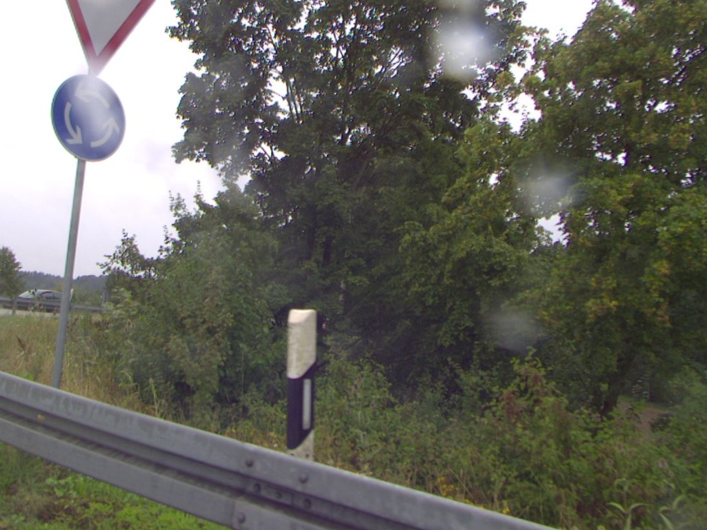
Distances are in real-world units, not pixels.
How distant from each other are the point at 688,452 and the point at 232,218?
921 centimetres

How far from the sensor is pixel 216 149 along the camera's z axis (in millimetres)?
15096

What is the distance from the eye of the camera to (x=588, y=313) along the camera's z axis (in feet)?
25.5

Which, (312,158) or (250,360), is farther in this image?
(312,158)

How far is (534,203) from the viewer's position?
9.78 meters

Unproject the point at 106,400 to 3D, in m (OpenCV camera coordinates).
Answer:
(-3.08, 1.61, 8.09)

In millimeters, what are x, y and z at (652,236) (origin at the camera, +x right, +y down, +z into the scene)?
(2929, -257, 7276)

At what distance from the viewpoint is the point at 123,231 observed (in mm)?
13824

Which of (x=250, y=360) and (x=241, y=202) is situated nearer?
(x=250, y=360)

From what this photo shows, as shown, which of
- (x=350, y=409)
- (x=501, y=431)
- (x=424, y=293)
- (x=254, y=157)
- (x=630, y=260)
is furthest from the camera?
(x=254, y=157)

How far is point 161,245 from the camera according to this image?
1359cm

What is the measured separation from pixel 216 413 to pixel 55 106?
14.3ft

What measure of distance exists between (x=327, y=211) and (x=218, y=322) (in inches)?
320

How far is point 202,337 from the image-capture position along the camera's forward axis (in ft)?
23.8

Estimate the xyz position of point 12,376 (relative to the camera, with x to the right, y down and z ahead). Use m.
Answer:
(-5.48, 1.71, 10.26)

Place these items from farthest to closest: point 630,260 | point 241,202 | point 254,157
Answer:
point 254,157, point 241,202, point 630,260

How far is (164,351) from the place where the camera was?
8317 millimetres

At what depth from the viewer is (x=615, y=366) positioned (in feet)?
26.5

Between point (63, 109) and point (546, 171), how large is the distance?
5.60 m

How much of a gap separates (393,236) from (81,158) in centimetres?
1108

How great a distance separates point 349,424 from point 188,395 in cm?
212

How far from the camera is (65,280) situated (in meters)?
54.0

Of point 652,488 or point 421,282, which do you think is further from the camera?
point 421,282
